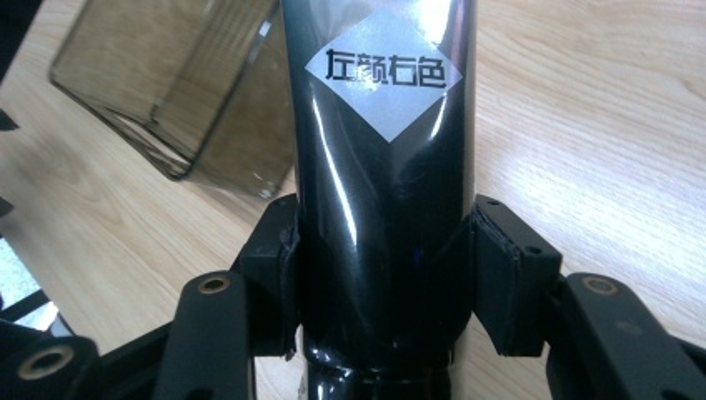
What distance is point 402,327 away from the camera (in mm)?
73

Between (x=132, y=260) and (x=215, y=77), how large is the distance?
6.28 inches

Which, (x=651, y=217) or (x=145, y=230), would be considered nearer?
(x=651, y=217)

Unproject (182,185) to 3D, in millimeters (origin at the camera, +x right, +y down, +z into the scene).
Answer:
(-131, -11, 278)

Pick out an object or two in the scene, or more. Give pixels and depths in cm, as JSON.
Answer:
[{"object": "box", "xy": [167, 92], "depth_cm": 30.2}, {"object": "black tube", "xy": [383, 192], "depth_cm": 7.3}]

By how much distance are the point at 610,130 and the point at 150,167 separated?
0.31 metres

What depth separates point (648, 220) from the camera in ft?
0.53

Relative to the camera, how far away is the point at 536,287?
6.9 centimetres

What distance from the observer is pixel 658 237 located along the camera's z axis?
0.518 ft

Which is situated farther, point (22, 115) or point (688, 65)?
point (22, 115)

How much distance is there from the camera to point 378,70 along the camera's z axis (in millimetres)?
72

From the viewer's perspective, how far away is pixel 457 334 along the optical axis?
0.08 meters

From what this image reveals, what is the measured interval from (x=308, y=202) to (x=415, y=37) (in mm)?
40

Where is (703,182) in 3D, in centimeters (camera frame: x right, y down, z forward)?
(15.1, -0.7, 15.5)

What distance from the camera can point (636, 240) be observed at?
0.16 meters

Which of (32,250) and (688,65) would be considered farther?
(32,250)

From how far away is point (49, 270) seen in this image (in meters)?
0.33

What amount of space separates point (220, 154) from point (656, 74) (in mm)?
217
